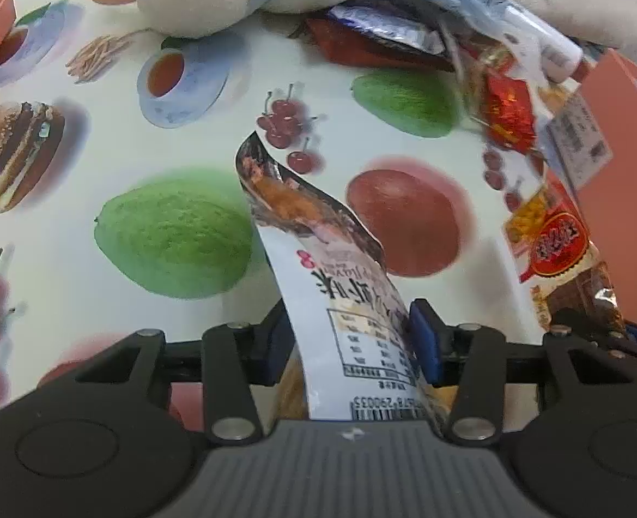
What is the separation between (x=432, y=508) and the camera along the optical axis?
4.6 centimetres

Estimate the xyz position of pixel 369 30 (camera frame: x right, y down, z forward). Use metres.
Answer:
(0.041, -0.193, 0.306)

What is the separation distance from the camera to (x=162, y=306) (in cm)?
20.4

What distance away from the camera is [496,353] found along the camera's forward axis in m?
0.09

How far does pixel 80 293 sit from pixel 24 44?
0.25 m

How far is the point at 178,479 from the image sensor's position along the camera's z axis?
0.05 m

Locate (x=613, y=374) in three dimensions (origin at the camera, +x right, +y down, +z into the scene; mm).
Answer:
(65, 29, 72)

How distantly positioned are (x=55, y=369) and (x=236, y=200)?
0.477 ft

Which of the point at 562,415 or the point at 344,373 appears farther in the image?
the point at 344,373

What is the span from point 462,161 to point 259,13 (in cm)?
23.3

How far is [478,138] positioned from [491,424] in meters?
0.32

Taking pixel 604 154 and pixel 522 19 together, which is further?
pixel 522 19

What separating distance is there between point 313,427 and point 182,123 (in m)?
0.25

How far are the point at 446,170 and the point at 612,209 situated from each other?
0.521ft

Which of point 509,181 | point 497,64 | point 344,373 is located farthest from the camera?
point 497,64

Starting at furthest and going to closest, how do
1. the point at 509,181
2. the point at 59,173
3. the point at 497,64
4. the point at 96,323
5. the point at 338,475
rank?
the point at 497,64, the point at 509,181, the point at 59,173, the point at 96,323, the point at 338,475

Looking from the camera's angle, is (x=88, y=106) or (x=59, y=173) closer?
(x=59, y=173)

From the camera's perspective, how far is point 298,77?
30.7 cm

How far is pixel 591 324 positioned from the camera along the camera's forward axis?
0.18 meters

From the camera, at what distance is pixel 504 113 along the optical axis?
0.31 metres

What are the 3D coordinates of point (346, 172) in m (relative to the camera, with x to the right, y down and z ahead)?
(0.019, -0.059, 0.276)

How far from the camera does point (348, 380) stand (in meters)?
0.10

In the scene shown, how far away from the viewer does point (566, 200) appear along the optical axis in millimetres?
199
